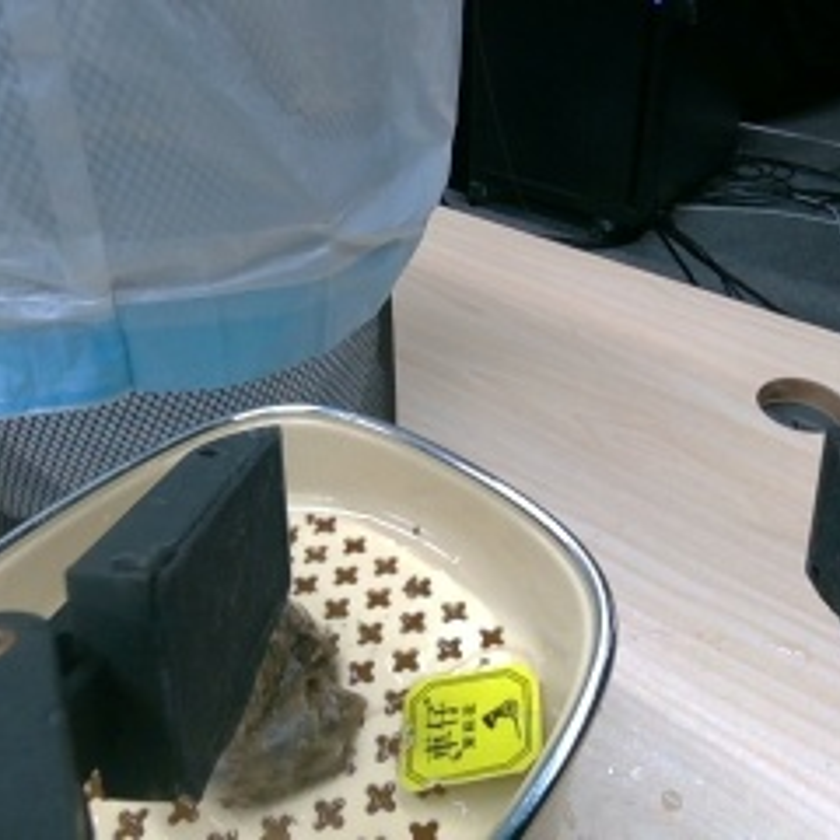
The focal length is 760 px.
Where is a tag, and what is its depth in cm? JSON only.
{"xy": [474, 722], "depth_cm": 17.1}
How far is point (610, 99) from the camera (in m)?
1.701
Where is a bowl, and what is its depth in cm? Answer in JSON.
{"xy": [414, 530], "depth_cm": 22.1}
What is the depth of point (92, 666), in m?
0.065
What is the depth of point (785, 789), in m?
0.264
